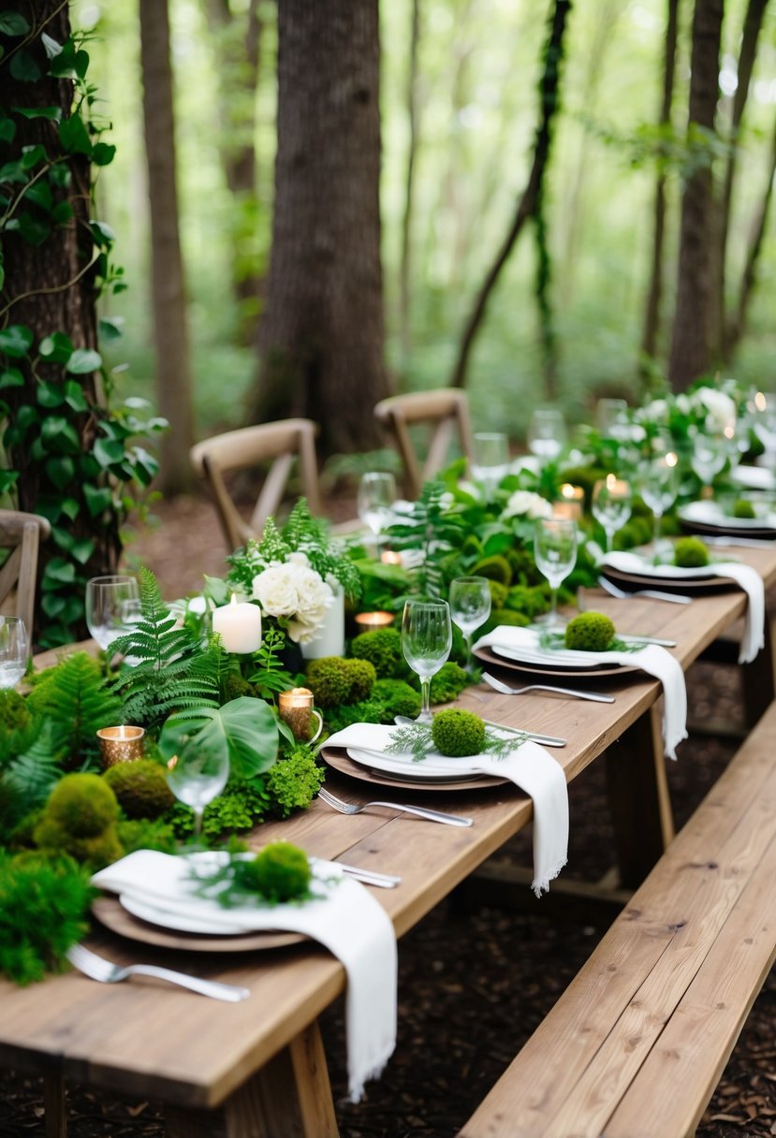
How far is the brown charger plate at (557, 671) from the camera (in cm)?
230.5
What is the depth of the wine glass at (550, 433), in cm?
419.9
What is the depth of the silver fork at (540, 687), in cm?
225.2
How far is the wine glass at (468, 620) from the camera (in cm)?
216.2
